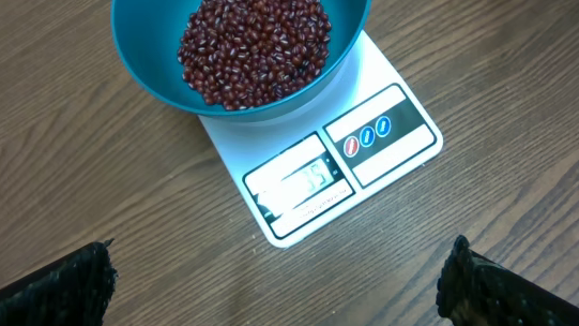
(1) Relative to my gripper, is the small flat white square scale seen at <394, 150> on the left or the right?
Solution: right
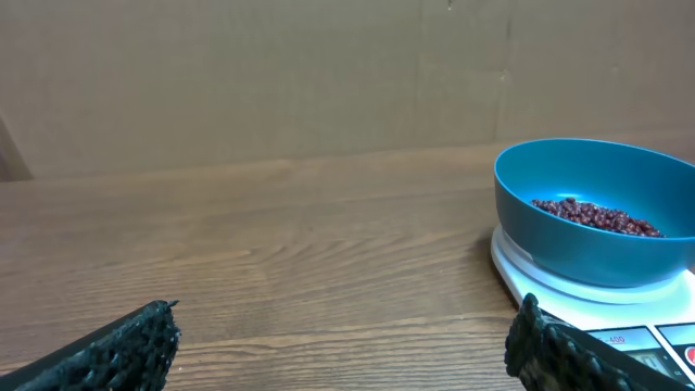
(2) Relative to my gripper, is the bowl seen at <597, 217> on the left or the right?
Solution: right
